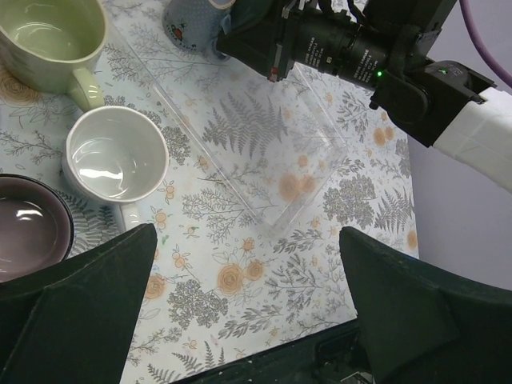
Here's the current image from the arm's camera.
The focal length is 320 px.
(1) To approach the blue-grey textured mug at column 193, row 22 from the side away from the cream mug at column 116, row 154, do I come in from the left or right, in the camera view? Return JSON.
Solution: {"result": "right"}
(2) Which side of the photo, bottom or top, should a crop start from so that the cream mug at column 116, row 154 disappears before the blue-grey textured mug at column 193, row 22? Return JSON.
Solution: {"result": "bottom"}
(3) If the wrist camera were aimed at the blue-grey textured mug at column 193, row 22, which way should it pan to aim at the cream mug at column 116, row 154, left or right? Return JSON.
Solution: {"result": "left"}
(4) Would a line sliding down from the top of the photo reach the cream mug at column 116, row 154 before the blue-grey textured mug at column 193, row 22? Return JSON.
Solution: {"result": "no"}
